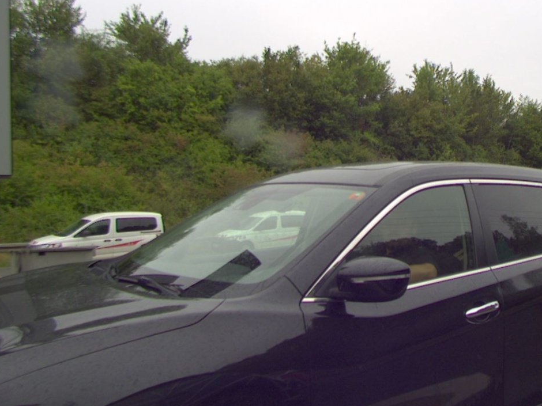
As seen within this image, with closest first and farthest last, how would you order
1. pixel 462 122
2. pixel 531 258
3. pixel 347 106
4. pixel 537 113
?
pixel 531 258 < pixel 347 106 < pixel 462 122 < pixel 537 113

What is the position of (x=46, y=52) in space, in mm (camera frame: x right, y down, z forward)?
(-12486, -8247, 34722)

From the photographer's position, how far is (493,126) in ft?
175

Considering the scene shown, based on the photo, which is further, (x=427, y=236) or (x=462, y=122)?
(x=462, y=122)

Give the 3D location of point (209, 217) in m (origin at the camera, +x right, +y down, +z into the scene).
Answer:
(-0.35, 0.08, 3.49)

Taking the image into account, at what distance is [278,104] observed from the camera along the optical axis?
38.6 metres

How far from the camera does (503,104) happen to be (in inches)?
2258

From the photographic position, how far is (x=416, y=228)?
2.89 m

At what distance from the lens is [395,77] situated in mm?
49348

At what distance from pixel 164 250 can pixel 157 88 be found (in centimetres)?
3363

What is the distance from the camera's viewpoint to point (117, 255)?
3225 millimetres

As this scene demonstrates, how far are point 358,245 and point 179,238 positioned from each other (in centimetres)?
110

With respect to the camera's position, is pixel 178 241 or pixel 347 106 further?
pixel 347 106

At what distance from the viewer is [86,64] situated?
35516 millimetres

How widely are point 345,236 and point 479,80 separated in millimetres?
58043

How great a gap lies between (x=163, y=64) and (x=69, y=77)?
7002 millimetres

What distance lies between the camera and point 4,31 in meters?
5.94

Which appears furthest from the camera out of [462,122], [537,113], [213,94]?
[537,113]

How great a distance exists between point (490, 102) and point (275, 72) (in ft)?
86.3

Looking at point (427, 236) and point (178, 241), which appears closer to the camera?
point (427, 236)

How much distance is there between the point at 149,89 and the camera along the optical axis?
3574 cm

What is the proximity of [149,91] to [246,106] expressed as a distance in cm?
610

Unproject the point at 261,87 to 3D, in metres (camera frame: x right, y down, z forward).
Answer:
(-0.55, -7.36, 38.24)
